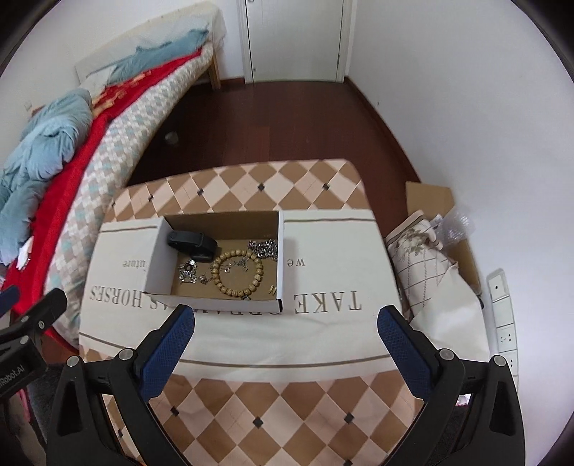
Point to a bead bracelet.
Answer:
[237, 274]

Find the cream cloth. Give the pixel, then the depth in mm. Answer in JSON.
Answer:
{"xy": [323, 333], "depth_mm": 278}

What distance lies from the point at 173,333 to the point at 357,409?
271mm

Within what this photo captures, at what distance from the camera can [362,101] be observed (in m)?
1.412

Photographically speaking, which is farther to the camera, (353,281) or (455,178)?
(455,178)

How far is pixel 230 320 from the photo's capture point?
287 millimetres

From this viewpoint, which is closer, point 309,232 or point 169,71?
point 309,232

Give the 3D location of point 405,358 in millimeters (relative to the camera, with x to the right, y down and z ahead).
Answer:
(51, 50, 76)

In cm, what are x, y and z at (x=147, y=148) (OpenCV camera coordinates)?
(-95.7, -65.9, 121.0)

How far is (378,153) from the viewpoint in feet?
3.703

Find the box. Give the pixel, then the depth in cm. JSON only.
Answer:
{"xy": [158, 251], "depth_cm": 27.4}

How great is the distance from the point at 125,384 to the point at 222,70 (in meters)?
2.255

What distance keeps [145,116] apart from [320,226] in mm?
791

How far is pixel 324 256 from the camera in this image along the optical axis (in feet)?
1.090

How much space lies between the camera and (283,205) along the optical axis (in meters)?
0.379

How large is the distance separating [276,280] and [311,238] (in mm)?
87

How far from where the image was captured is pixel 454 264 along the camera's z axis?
61.9 centimetres

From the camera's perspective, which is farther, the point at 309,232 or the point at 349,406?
the point at 309,232

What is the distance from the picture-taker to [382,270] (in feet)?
1.053

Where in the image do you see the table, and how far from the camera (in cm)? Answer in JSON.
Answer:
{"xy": [273, 405], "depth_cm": 23.1}

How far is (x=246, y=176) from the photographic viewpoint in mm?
414
